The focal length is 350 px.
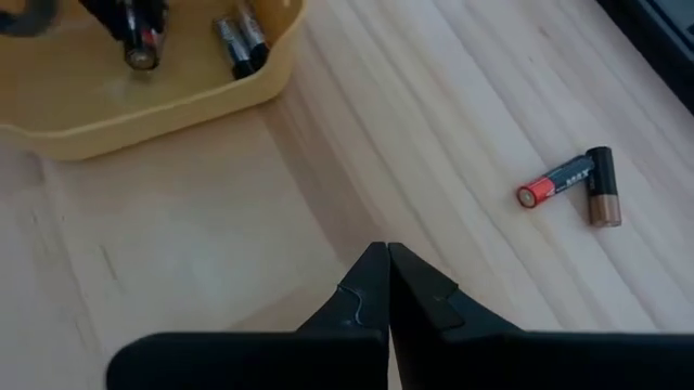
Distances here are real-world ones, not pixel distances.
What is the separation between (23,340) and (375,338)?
0.624 ft

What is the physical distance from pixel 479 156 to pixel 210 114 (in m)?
0.155

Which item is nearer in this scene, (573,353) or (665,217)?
(573,353)

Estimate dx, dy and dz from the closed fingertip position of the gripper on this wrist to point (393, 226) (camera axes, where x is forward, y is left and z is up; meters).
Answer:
(0.082, -0.013, 0.003)

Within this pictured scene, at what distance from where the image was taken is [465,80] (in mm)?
229

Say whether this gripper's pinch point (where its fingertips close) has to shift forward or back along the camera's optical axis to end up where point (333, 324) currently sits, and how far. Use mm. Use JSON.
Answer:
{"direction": "back", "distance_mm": 50}

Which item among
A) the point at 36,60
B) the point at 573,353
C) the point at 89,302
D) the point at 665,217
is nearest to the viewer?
the point at 573,353

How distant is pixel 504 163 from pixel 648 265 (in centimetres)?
10.3

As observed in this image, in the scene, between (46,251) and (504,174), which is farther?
(504,174)

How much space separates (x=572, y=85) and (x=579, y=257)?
122 mm

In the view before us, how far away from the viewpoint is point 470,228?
0.197 metres

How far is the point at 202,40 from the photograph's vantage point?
20.7cm

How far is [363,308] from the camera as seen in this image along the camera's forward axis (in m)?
0.065

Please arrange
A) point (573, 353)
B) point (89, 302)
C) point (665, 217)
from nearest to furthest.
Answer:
point (573, 353), point (89, 302), point (665, 217)

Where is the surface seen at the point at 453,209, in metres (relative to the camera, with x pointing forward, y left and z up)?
(0.200, -0.059, -0.006)

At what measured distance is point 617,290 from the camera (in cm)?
19.8

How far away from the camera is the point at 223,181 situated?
18.5cm

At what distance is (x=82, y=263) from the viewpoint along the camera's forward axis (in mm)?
163

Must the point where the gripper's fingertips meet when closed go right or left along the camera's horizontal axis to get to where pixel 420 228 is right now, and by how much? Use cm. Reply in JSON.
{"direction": "right", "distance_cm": 2.8}

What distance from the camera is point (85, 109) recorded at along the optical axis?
18.4cm

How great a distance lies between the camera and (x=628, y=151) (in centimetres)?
23.1

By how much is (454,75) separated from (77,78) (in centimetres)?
22.1

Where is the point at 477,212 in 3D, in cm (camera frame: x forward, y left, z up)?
(20.1, -7.3, -0.8)

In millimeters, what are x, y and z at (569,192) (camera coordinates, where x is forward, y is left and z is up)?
(214, -135, 4)

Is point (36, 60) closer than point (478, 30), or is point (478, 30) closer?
point (36, 60)

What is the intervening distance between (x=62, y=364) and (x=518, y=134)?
267 mm

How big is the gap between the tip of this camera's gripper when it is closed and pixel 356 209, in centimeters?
8.3
